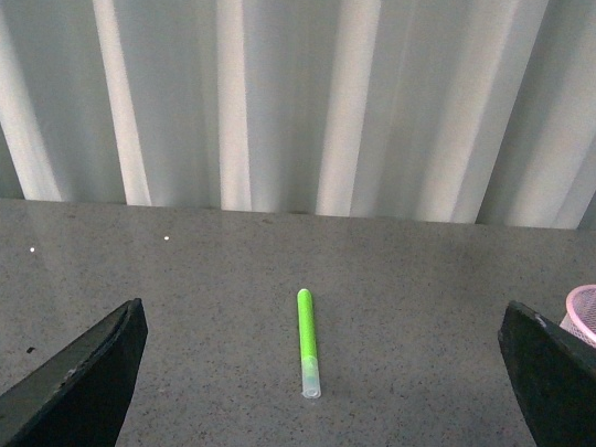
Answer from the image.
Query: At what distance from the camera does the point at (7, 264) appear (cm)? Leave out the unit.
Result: 52.4
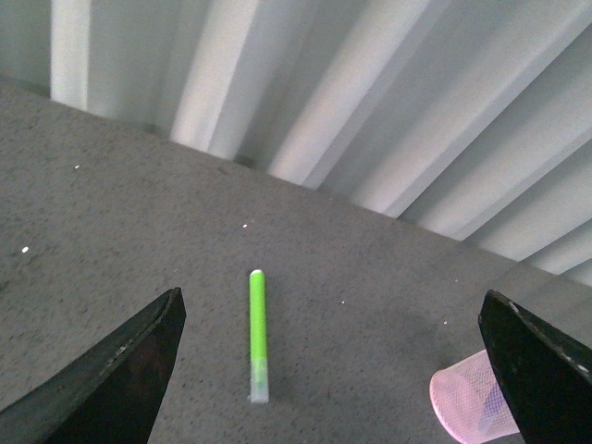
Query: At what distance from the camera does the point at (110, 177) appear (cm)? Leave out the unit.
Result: 40.8
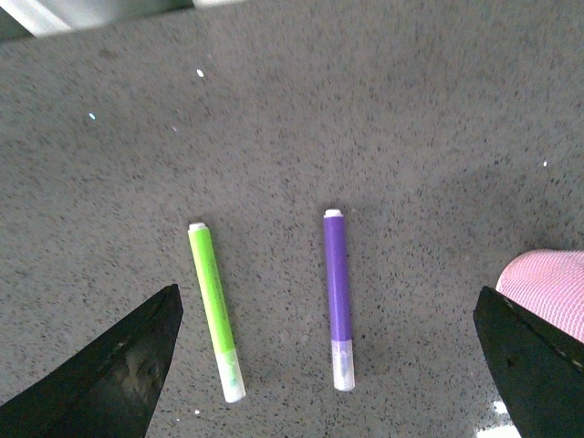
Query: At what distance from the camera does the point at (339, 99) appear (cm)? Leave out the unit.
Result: 29.8
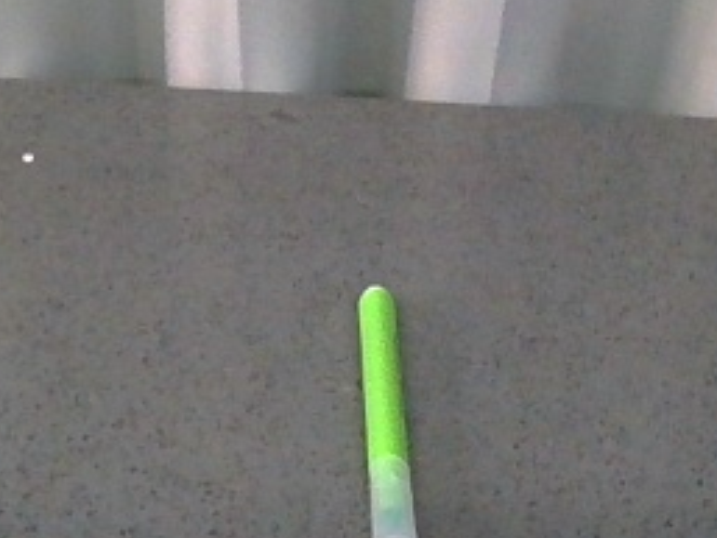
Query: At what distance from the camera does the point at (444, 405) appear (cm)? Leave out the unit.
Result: 47.2
